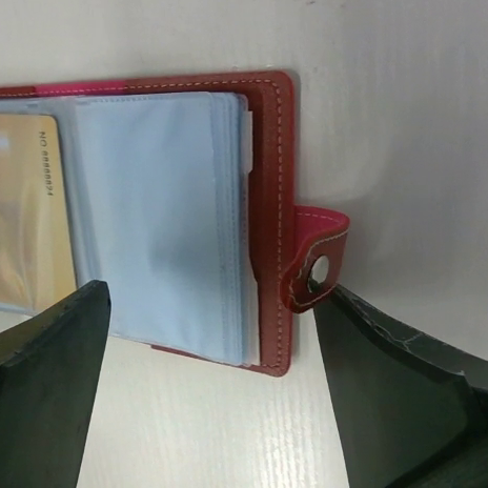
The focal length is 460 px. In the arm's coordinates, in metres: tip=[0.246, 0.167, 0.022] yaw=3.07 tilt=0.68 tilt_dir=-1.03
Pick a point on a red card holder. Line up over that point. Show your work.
Red card holder: pixel (297, 232)
Going straight down, the gripper lands at: (222, 277)
Gap right in the image ≈ 0.024 m
Gap up in the image ≈ 0.018 m
Image right, in the arm's axes = (cos(yaw), sin(yaw)) = (cos(3.07), sin(3.07)) = (-0.997, 0.072)
Image up, in the arm's axes = (-sin(yaw), cos(yaw)) = (-0.072, -0.997)
Move = gap right * image right + gap up * image up = 0.024 * (-0.997, 0.072) + 0.018 * (-0.072, -0.997) = (-0.025, -0.016) m
Goal = tip + move = (0.246, 0.167) + (-0.025, -0.016) = (0.221, 0.151) m
Distance to move = sqrt((-0.025)^2 + (-0.016)^2) = 0.030 m
Lined up to begin with (within 0.02 m)? 0.030 >= 0.02, so no
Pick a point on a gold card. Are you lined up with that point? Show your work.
Gold card: pixel (12, 188)
Going straight down, the gripper lands at: (222, 277)
Gap right in the image ≈ -0.093 m
Gap up in the image ≈ 0.021 m
Image right, in the arm's axes = (cos(yaw), sin(yaw)) = (cos(3.07), sin(3.07)) = (-0.997, 0.072)
Image up, in the arm's axes = (-sin(yaw), cos(yaw)) = (-0.072, -0.997)
Move = gap right * image right + gap up * image up = -0.093 * (-0.997, 0.072) + 0.021 * (-0.072, -0.997) = (0.091, -0.028) m
Goal = tip + move = (0.246, 0.167) + (0.091, -0.028) = (0.337, 0.139) m
Distance to move = sqrt(0.091^2 + (-0.028)^2) = 0.095 m
Lined up (within 0.02 m)? 0.095 >= 0.02, so no
